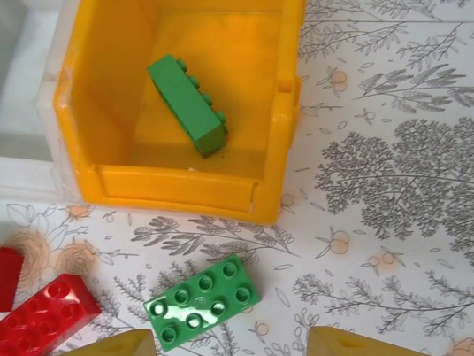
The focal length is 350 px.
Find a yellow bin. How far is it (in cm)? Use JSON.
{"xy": [133, 157], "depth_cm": 24.5}
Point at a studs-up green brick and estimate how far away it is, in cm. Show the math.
Pixel: (211, 297)
Endpoints: (188, 280), (213, 326)
Size in pixels = √((213 − 188)² + (326 − 280)²) = 52 px
Actual size ≈ 3.0 cm
Depth = focal length × actual size ÷ size in pixels = 350 × 3.0 ÷ 52 = 20.2 cm
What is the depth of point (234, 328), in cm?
21.4
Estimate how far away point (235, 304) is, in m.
0.198
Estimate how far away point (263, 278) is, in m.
0.219
